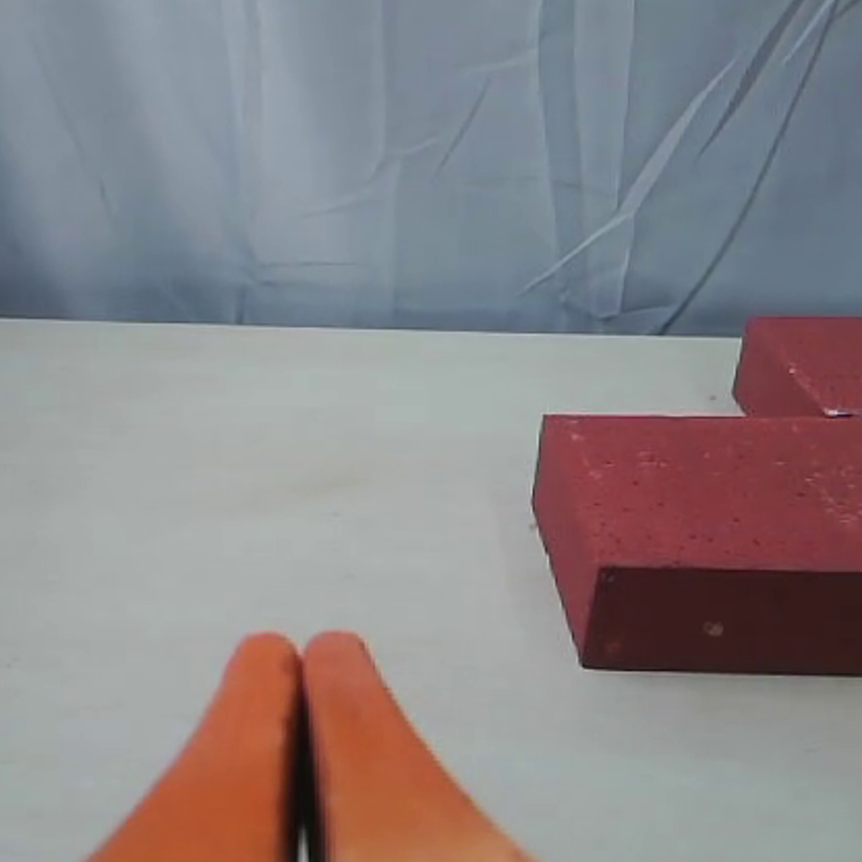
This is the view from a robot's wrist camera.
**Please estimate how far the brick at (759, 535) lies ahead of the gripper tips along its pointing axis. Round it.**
about 10 inches

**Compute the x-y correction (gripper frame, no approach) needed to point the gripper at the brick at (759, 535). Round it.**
right: 7 inches and down: 4 inches

